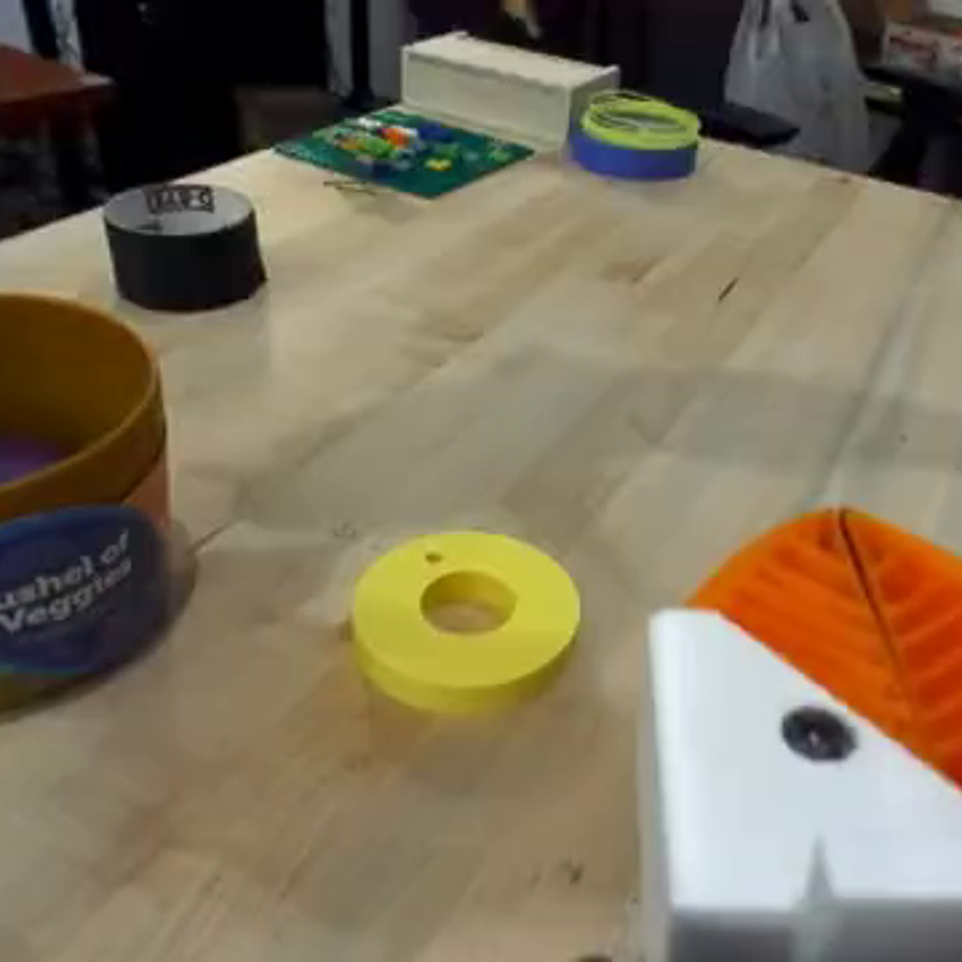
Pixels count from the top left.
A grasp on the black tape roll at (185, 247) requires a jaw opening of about 3.3in.
